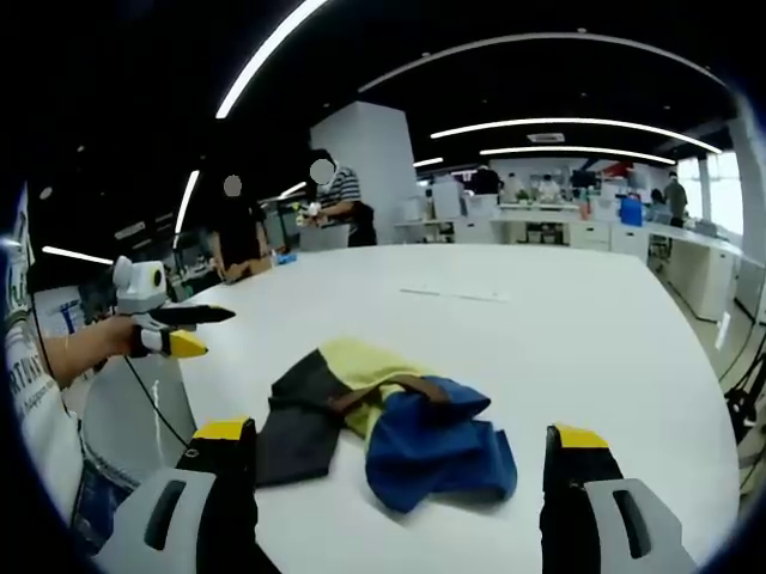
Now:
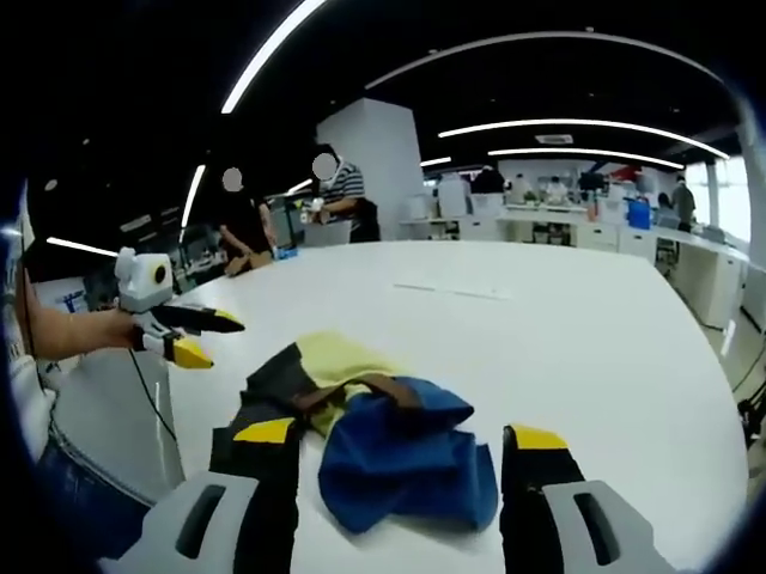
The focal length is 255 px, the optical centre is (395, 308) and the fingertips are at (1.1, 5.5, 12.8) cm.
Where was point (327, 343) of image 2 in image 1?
[351, 349]
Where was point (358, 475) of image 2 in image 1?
[402, 462]
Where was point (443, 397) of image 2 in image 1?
[465, 392]
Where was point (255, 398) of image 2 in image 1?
[284, 404]
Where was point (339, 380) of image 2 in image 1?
[371, 382]
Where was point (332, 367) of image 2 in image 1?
[361, 370]
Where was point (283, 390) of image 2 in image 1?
[314, 394]
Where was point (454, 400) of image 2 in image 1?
[474, 394]
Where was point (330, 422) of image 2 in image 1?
[368, 420]
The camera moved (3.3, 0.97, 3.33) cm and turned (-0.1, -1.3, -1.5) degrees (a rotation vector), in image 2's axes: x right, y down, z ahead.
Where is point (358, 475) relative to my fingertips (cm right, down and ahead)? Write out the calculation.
Same point in image 1: (402, 462)
Lens distortion: too large to triangulate
Depth ≈ 15.1 cm
Right of the camera ≈ -2.6 cm
Down from the camera ≈ 11.8 cm
From the fingertips = (right, down, depth) - fingertips = (-2.6, 11.8, 15.1) - (1.1, 5.5, 12.8) = (-3.7, 6.3, 2.3) cm
If I closed now, would that point be between the fingertips? no
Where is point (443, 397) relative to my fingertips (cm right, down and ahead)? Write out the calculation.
Same point in image 1: (465, 392)
Lens distortion: too large to triangulate
Depth ≈ 21.1 cm
Right of the camera ≈ 4.2 cm
Down from the camera ≈ 7.8 cm
From the fingertips = (right, down, depth) - fingertips = (4.2, 7.8, 21.1) - (1.1, 5.5, 12.8) = (3.1, 2.3, 8.3) cm
If I closed now, would that point be between the fingertips? no
